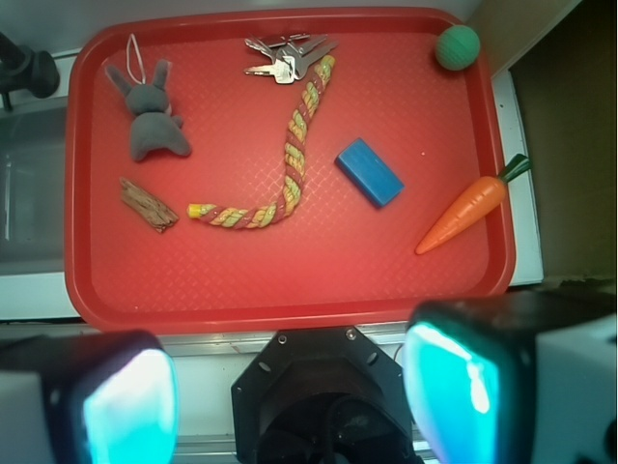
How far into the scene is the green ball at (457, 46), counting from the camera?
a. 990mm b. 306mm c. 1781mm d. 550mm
b.
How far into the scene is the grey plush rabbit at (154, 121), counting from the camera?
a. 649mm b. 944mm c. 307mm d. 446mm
c.
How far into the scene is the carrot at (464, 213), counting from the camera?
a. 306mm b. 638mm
a.
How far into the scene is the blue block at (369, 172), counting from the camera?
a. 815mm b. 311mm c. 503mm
b.
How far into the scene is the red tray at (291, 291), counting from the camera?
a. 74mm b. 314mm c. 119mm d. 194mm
b.
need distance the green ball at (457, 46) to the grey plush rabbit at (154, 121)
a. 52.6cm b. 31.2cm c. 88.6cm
b.
